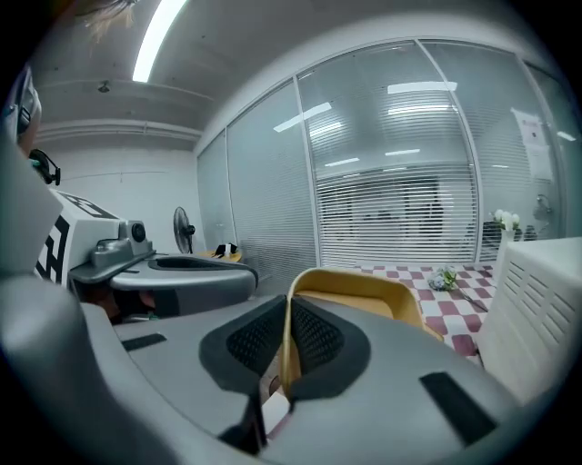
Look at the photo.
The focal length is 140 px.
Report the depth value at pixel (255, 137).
Approximately 1.193 metres.
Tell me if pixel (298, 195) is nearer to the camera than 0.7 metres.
No.
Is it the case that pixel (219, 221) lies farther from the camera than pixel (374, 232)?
Yes.
